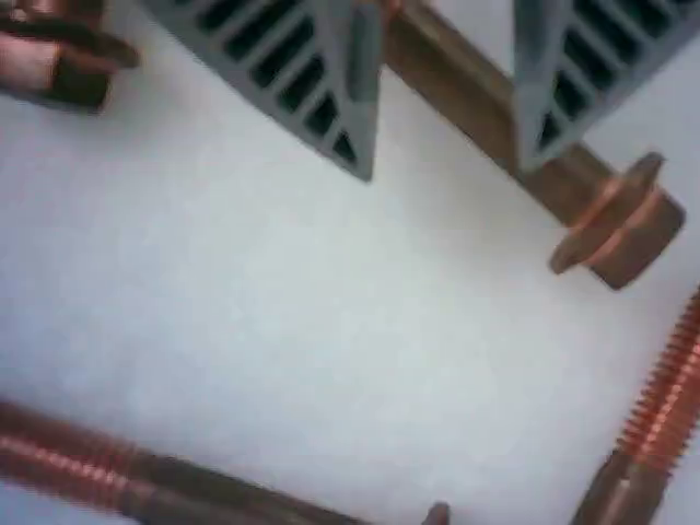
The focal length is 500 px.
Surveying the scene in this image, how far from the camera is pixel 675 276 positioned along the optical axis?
0.558 feet

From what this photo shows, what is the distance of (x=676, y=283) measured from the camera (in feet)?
0.559

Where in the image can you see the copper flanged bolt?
(461, 82)
